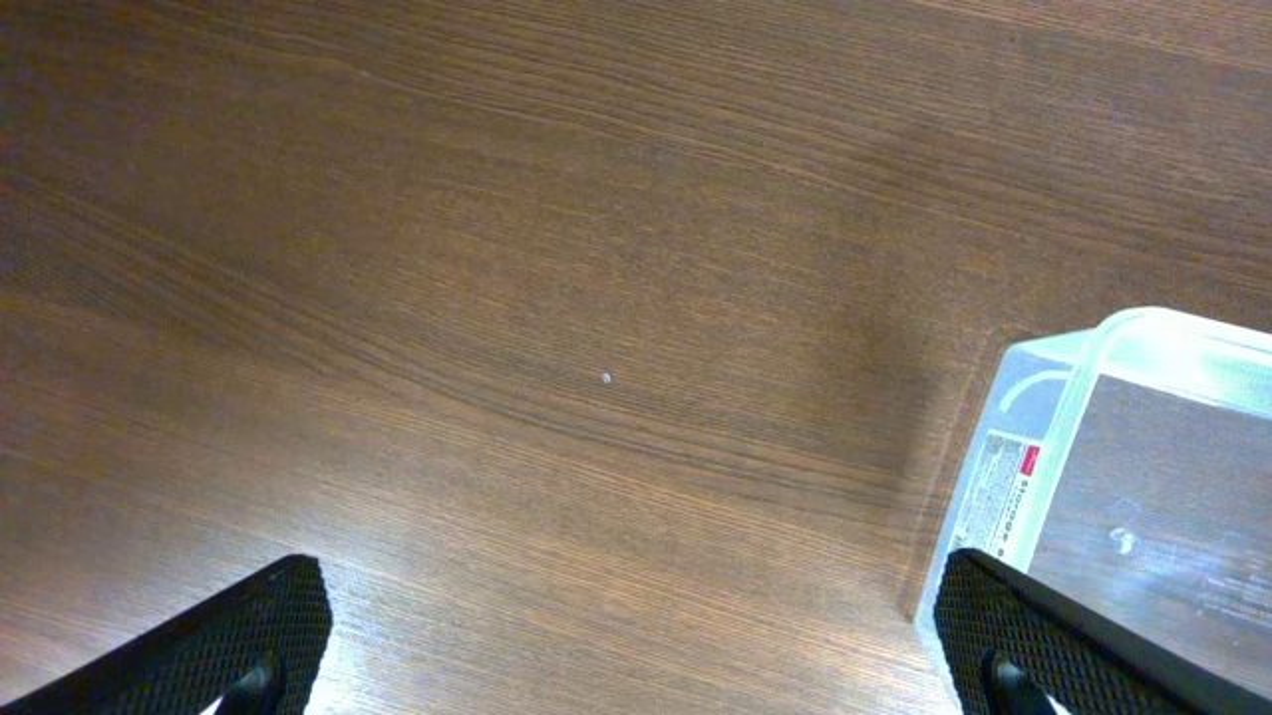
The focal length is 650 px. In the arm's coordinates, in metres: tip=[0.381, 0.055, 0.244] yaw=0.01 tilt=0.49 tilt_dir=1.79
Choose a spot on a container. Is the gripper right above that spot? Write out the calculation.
Container: pixel (1115, 487)
Where the gripper would land: (687, 432)
Error right in the image ≈ 0.218 m
Error up in the image ≈ -0.024 m
Image right, in the arm's axes = (cos(yaw), sin(yaw)) = (cos(0.01), sin(0.01)) = (1.000, 0.010)
Image up, in the arm's axes = (-sin(yaw), cos(yaw)) = (-0.010, 1.000)
Move = error right × image right + error up × image up = 0.218 × (1.000, 0.010) + (-0.024) × (-0.010, 1.000) = (0.218, -0.022) m
Target = tip + move = (0.381, 0.055) + (0.218, -0.022) = (0.599, 0.033) m
Length of the move = √(0.218² + (-0.022)²) = 0.219 m
Lined up (within 0.02 m)? 0.219 ≥ 0.02, so no
